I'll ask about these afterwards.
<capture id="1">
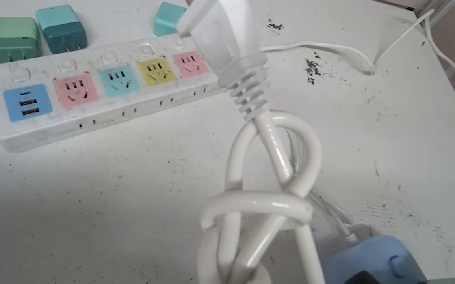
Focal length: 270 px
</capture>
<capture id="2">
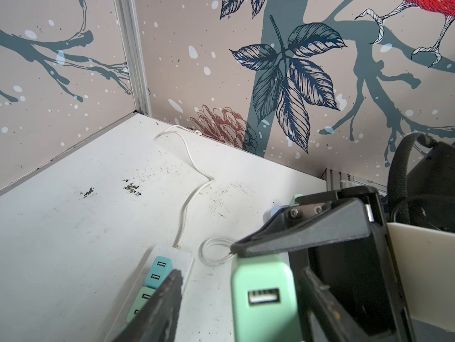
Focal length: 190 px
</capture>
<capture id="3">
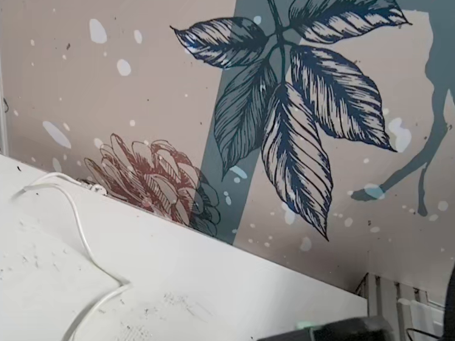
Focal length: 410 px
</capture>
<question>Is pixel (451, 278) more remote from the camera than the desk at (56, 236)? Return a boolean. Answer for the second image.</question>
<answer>False</answer>
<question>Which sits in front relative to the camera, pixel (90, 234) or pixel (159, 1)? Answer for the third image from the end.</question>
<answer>Pixel (90, 234).</answer>
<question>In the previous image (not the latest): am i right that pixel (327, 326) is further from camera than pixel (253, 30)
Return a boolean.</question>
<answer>False</answer>
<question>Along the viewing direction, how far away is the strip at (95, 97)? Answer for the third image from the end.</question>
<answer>262 millimeters.</answer>
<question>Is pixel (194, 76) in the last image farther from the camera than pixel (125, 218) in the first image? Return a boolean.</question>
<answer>True</answer>
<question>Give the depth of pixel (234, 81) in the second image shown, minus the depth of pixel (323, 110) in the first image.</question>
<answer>181 millimeters.</answer>
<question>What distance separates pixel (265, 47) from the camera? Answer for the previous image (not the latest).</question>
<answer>486 millimeters.</answer>
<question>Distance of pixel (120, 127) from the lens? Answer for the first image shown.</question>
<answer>287 millimeters.</answer>
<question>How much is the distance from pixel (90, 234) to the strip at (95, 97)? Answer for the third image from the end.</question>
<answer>122 millimeters.</answer>
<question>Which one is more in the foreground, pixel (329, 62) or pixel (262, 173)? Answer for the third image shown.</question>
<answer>Pixel (329, 62).</answer>
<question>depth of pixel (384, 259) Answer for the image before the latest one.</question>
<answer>107 millimeters.</answer>
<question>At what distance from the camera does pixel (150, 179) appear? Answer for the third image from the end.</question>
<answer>270 millimeters.</answer>
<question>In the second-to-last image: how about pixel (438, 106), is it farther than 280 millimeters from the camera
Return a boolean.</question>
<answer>True</answer>
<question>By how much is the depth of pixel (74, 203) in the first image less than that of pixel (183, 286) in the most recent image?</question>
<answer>317 millimeters.</answer>
